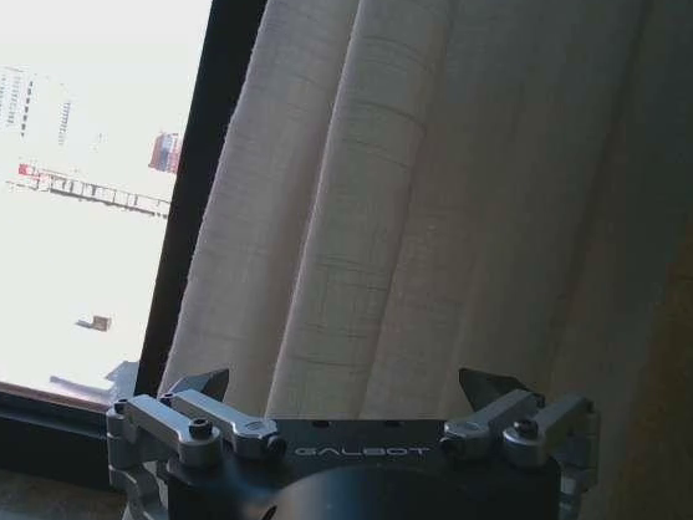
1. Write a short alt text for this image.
Robot gripper facing a window curtain
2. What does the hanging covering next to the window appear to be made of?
Woven fabric
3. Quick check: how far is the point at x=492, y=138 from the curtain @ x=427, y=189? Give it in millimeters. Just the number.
62
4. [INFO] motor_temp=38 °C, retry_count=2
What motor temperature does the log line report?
The log line reports a motor temperature of 38 °C.
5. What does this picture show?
A two-fingered robot gripper is in front of a pale curtain hanging beside a window, with a bright outdoor view on the left.
